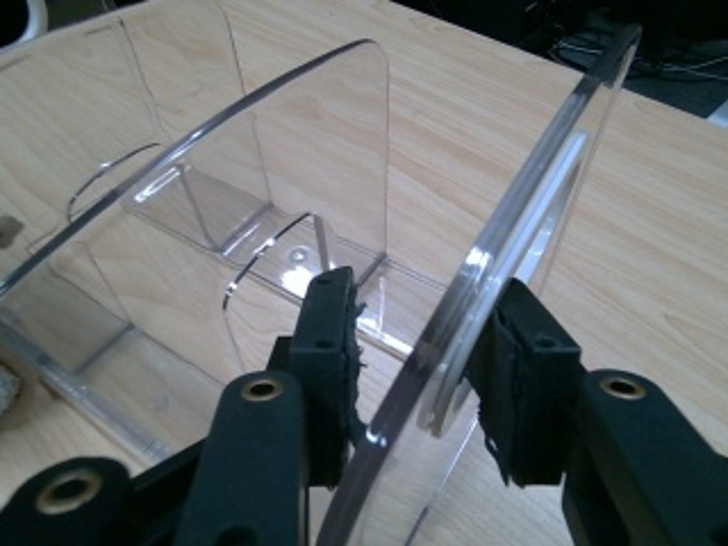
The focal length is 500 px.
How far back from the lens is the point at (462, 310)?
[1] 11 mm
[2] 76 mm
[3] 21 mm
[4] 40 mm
2
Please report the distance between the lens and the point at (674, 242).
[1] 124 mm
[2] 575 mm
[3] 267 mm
3
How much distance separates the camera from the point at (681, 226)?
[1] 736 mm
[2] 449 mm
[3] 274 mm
3
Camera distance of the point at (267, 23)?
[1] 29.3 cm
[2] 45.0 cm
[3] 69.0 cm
2
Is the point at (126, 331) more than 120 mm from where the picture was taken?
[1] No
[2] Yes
2
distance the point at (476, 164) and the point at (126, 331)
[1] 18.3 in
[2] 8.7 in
2
